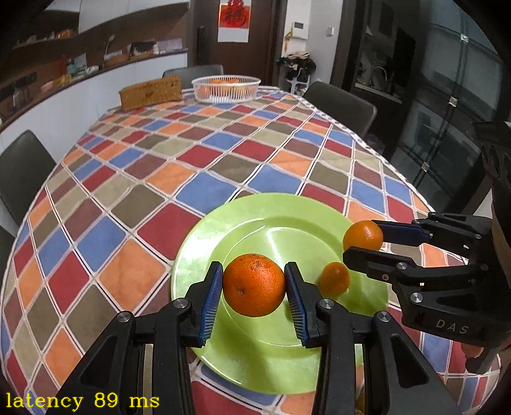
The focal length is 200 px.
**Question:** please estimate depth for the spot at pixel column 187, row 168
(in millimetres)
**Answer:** approximately 307 millimeters

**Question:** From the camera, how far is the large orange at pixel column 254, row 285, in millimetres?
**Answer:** approximately 104 millimeters

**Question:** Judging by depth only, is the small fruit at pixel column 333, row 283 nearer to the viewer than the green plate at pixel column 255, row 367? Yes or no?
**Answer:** no

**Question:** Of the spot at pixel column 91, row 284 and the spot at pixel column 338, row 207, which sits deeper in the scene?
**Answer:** the spot at pixel column 338, row 207

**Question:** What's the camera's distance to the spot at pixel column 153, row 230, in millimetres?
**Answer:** approximately 218 millimeters

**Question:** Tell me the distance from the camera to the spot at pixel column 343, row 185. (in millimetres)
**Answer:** approximately 310 millimeters

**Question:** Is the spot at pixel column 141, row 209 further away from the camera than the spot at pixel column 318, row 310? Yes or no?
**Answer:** yes

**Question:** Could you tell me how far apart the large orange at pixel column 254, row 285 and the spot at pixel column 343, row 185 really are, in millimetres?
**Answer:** approximately 274 millimeters

